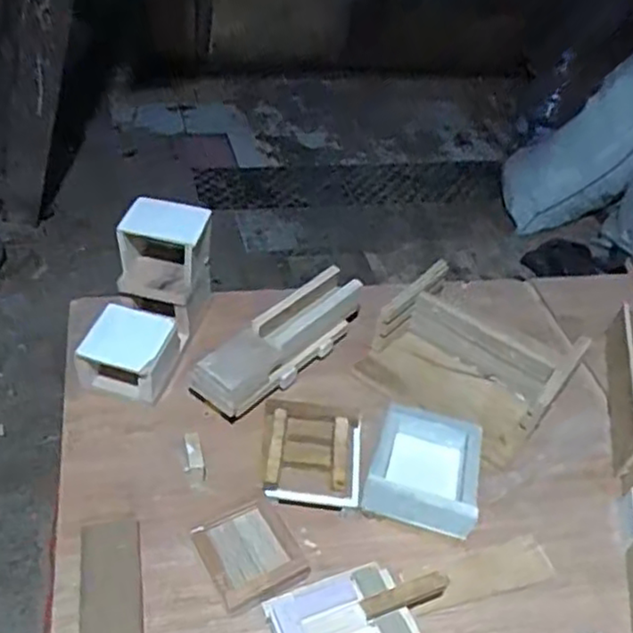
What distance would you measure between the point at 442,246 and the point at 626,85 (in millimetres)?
863

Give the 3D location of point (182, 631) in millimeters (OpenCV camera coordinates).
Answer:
(-142, 332, 717)

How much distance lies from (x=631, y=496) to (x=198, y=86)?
2.40 metres

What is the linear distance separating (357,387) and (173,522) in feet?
1.11

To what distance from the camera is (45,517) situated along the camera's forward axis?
1.53 meters

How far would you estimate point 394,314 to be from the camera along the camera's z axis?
104.4 cm

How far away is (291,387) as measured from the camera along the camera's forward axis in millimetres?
986

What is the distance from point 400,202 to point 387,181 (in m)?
0.12

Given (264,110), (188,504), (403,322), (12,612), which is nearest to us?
(188,504)

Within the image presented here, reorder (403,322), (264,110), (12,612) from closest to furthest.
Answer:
1. (403,322)
2. (12,612)
3. (264,110)

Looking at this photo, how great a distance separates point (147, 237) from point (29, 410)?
3.206ft

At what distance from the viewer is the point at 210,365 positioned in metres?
0.91

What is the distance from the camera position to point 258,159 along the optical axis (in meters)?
2.79

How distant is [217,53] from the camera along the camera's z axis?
8.912ft

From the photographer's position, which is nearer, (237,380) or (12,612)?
(237,380)

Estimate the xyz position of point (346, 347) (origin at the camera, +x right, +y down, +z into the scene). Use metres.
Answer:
(0.045, 0.047, 1.049)

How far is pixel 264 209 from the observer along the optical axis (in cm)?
255.3

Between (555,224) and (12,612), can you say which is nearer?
(12,612)

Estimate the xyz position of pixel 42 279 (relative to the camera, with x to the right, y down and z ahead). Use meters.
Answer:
(-0.804, -0.109, 2.002)

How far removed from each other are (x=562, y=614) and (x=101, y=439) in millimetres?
593

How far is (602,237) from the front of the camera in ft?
8.32

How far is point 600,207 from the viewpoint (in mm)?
2552

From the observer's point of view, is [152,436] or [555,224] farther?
[555,224]
